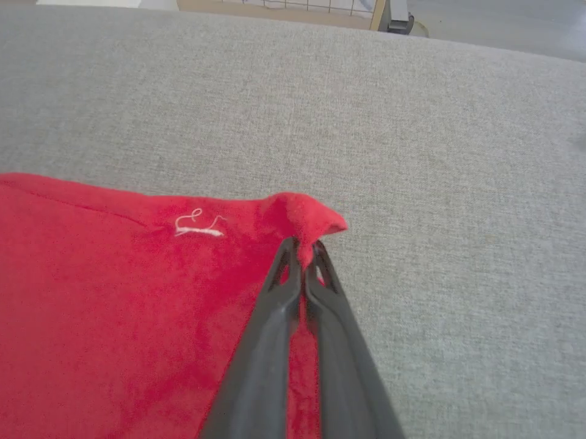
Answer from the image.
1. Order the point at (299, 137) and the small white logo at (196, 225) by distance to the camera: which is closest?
The small white logo at (196, 225)
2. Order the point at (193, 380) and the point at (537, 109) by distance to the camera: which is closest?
The point at (193, 380)
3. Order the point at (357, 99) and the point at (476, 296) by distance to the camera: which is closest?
The point at (476, 296)
